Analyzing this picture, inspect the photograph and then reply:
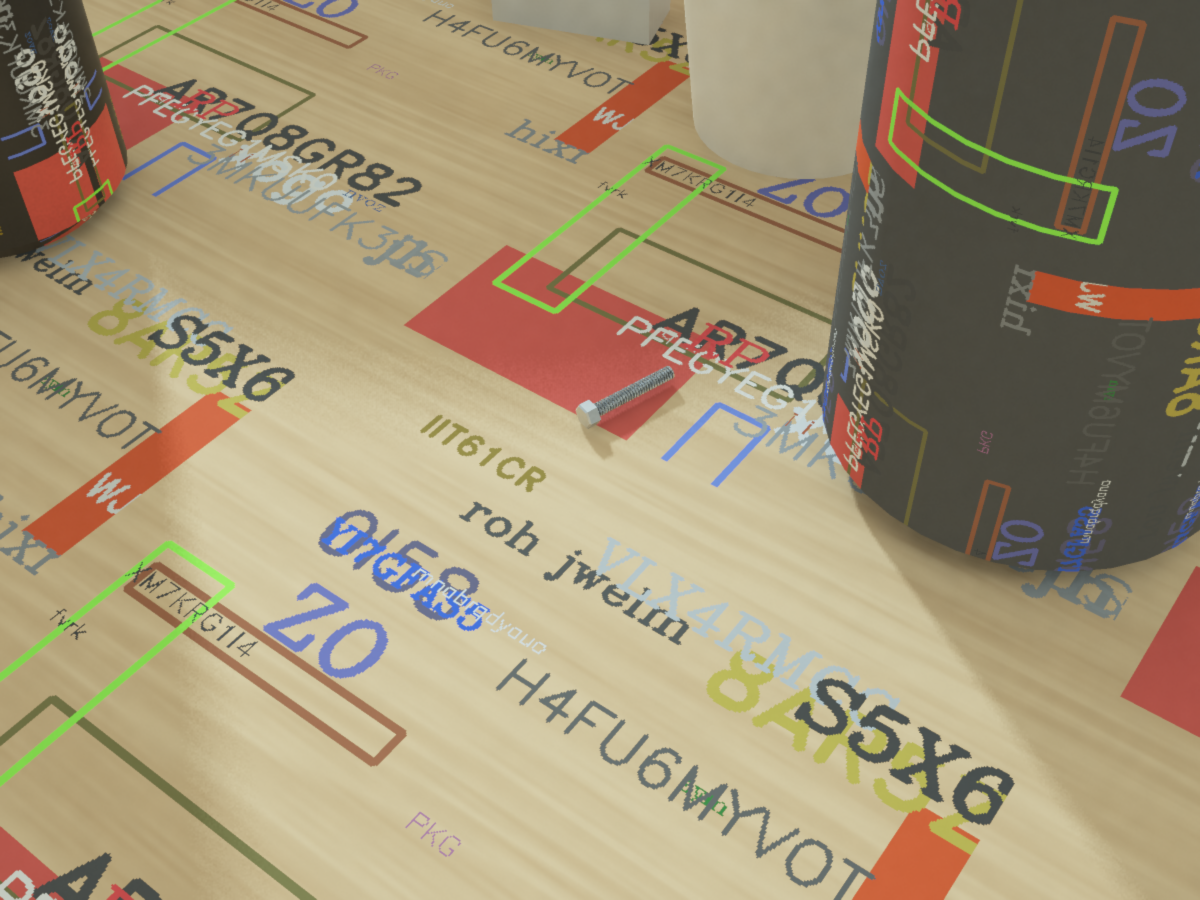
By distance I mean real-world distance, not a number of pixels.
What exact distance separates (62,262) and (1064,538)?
0.736 feet

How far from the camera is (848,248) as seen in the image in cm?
24.0

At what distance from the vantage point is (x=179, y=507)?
0.869 ft

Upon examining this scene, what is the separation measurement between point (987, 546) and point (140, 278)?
7.59 inches

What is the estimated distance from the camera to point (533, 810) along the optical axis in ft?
0.72

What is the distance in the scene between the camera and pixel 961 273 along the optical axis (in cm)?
21.1

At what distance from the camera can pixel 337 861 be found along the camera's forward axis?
21.3cm

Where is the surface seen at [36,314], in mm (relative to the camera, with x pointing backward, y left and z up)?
(-305, 123, 30)

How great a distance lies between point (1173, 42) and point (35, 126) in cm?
23.0

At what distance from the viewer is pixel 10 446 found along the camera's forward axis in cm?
27.7

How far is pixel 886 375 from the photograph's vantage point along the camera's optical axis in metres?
0.24

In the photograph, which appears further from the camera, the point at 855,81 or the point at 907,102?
the point at 855,81

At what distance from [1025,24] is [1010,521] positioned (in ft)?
0.29

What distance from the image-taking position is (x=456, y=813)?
21.9cm

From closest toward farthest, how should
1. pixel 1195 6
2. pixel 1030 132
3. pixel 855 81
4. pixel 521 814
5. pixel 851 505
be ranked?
pixel 1195 6
pixel 1030 132
pixel 521 814
pixel 851 505
pixel 855 81

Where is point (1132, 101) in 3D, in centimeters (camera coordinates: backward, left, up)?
(-17.9, -6.8, 4.5)

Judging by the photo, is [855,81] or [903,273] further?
[855,81]
